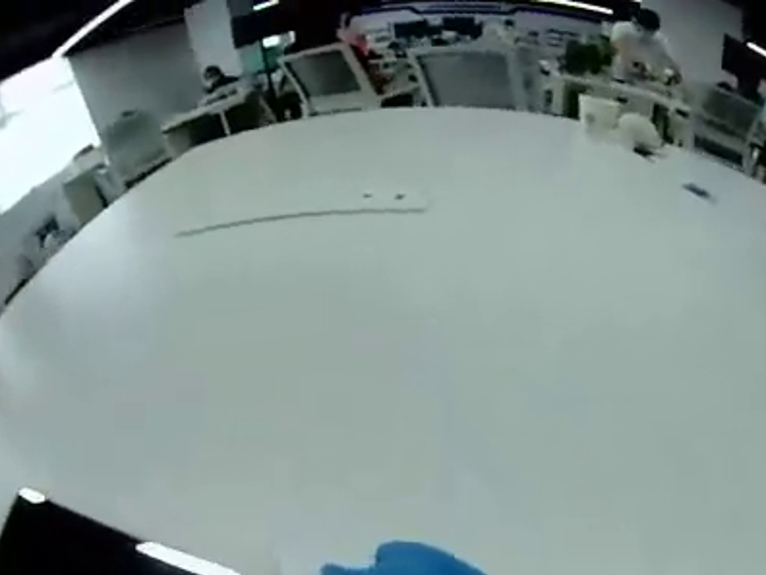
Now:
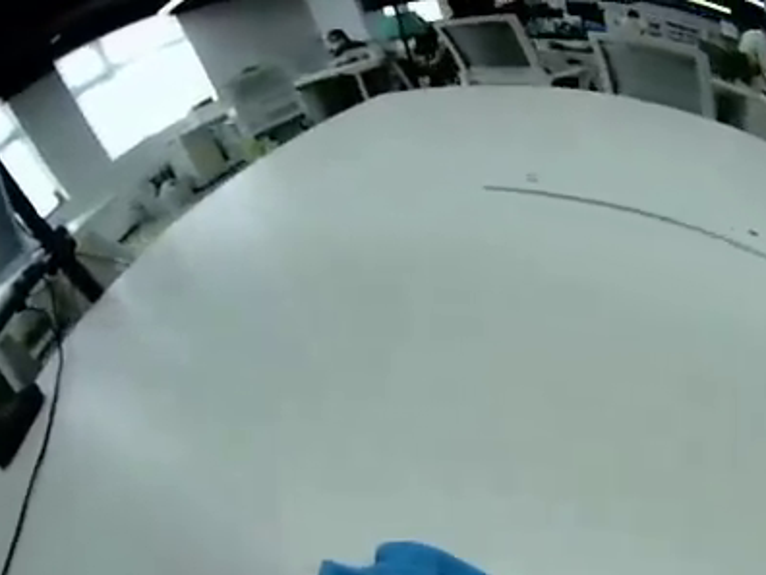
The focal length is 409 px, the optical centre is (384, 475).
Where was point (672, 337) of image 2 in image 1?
[204, 308]
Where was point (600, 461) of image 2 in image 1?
[122, 394]
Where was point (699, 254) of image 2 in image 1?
[284, 236]
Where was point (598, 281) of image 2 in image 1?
[184, 288]
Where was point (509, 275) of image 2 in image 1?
[138, 303]
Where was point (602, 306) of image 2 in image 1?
[174, 305]
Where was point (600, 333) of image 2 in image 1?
[161, 323]
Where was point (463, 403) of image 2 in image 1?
[83, 384]
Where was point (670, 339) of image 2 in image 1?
[202, 310]
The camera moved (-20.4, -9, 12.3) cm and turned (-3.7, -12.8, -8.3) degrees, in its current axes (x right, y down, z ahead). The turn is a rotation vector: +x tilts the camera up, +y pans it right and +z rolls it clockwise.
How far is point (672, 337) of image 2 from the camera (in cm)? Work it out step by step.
In image 1: (204, 308)
Lens distortion: too large to triangulate
Depth ≈ 16.5 cm
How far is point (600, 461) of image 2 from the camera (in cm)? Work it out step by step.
In image 1: (122, 394)
Lens distortion: too large to triangulate
Depth ≈ 14.8 cm
